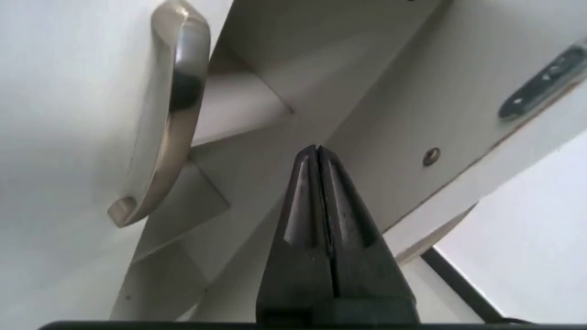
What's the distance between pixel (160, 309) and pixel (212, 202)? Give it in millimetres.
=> Somewhere around 241 mm.
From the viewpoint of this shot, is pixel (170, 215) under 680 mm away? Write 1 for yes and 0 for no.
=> 1
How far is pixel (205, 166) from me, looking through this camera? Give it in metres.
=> The camera is 0.556 m from pixel (205, 166).
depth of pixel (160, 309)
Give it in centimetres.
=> Approximately 57.9 cm.
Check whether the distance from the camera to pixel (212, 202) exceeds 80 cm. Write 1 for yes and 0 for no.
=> 0
